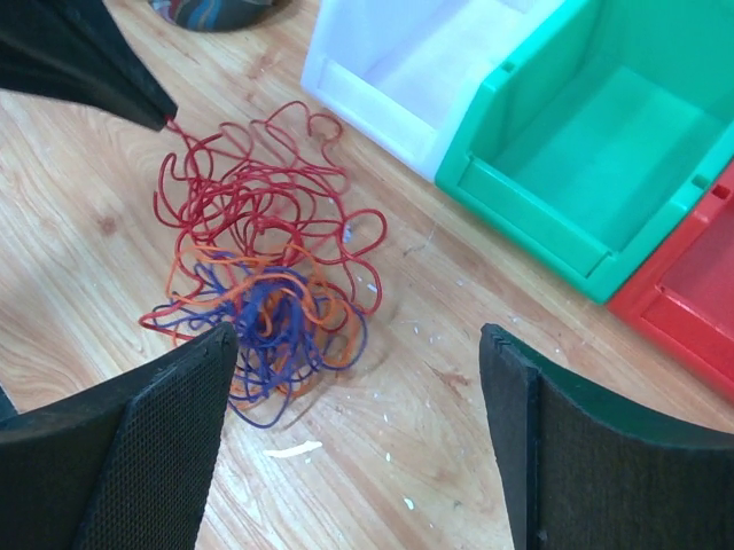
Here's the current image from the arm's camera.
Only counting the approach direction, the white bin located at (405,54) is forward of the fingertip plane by 287 mm.
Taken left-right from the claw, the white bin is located 25 mm to the right.
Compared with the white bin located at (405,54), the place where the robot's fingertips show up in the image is lower.
